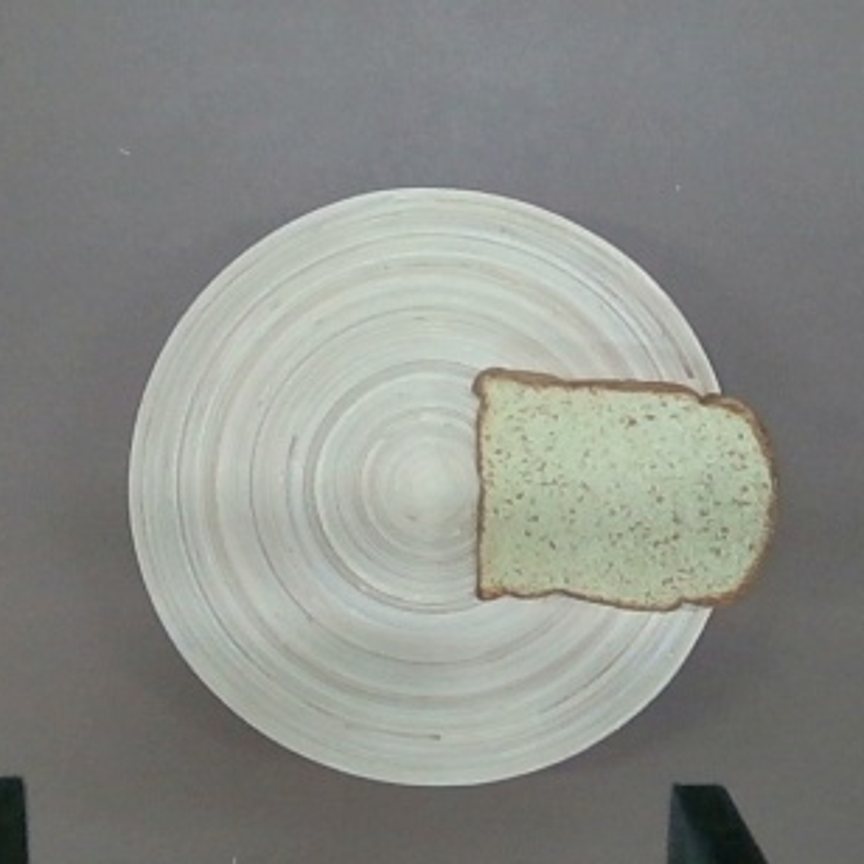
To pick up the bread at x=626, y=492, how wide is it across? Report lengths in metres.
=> 0.139 m wide.
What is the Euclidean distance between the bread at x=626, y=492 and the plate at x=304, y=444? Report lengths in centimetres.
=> 16.4 cm or so.
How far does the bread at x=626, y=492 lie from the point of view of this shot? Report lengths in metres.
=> About 0.516 m.
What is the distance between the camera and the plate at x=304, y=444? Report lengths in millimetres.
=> Its depth is about 557 mm.
